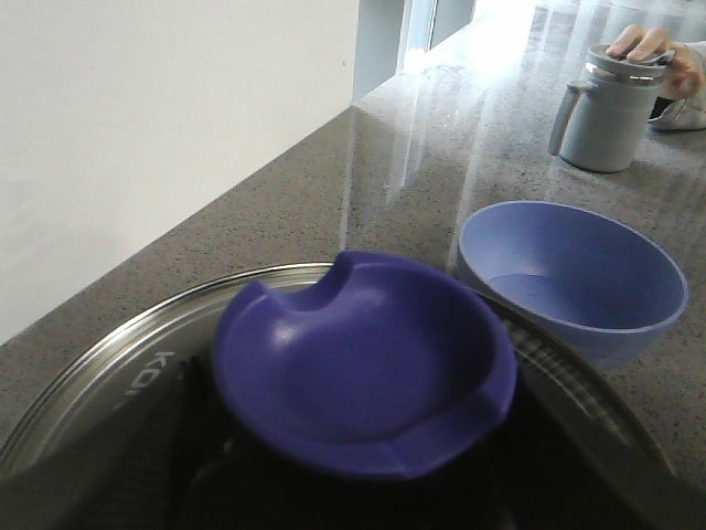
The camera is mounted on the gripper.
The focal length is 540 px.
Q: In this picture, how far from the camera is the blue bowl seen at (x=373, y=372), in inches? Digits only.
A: 4.5
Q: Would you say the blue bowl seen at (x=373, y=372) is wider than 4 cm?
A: yes
